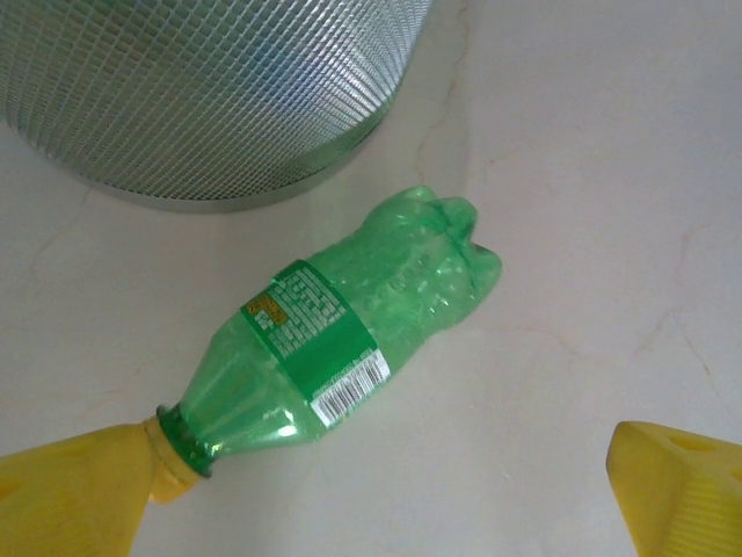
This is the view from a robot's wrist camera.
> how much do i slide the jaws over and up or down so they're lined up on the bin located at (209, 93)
Left 49 mm; up 63 mm.
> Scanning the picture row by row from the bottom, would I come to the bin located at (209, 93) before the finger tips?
No.
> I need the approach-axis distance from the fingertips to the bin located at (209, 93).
71 mm.
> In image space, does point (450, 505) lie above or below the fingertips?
Below.
